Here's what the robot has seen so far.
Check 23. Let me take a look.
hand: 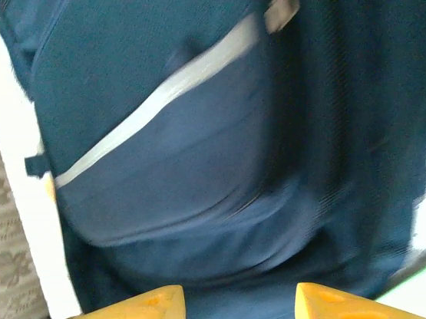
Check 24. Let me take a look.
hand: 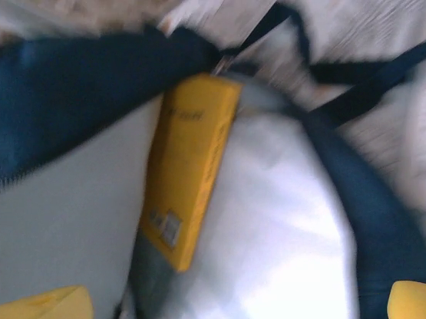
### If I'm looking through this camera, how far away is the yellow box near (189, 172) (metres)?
0.322 metres

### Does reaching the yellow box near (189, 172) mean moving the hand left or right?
left

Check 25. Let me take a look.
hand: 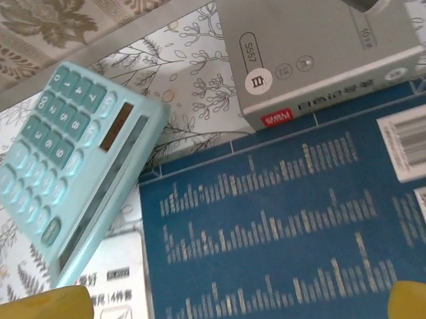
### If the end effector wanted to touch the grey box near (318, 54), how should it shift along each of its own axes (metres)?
right by 0.039 metres, up by 0.068 metres, forward by 0.087 metres

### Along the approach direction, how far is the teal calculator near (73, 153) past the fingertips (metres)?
0.114 metres

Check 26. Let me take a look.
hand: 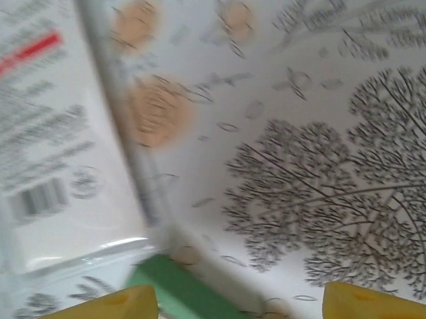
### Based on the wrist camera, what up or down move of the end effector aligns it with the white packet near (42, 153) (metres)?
up by 0.028 metres

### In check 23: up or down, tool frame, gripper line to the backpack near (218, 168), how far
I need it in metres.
up by 0.012 metres

